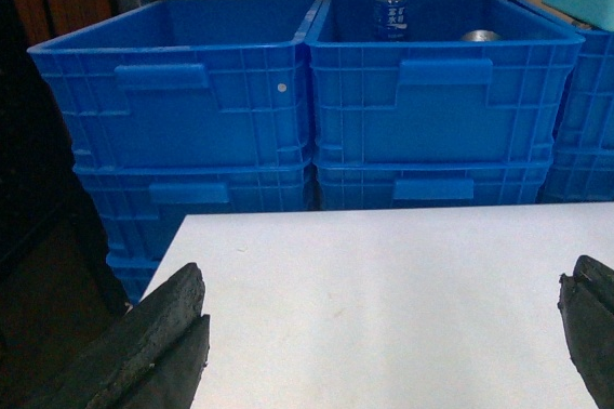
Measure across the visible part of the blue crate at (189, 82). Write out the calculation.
Real size ≈ 30.1 cm
Opposite edges: (50, 84), (306, 81)
Size in pixels = sqrt((306 - 50)^2 + (84 - 81)^2) = 256 px
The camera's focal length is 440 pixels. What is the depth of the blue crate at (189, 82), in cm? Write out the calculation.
Depth = focal length * real size / size in pixels = 440 * 30.1 / 256 = 51.7 cm
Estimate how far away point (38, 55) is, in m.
0.496
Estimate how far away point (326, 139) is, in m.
0.553
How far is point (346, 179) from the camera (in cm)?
57.9
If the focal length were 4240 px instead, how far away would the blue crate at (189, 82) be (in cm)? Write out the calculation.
Depth = focal length * real size / size in pixels = 4240 * 30.1 / 256 = 498.5 cm
